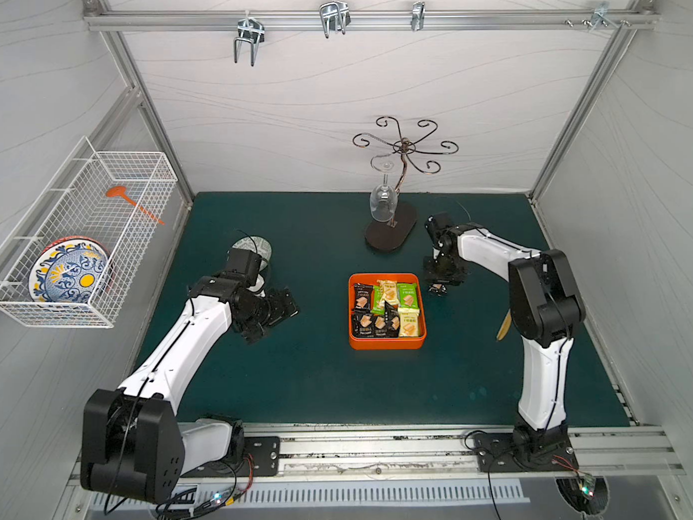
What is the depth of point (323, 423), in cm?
81.4
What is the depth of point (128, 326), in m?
0.93
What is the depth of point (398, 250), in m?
1.10
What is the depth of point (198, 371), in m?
0.51
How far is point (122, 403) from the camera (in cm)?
42.7
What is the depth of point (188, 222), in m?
1.17
